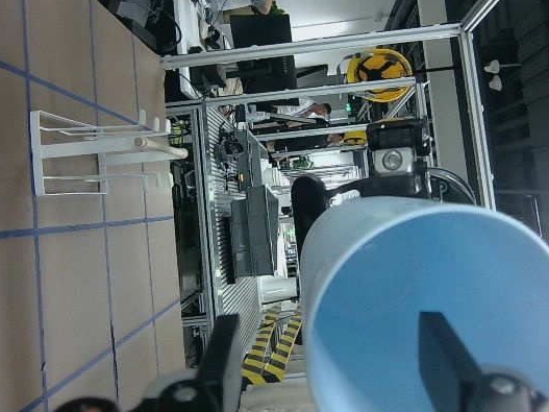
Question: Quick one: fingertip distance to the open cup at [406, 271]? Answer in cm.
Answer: 7.6

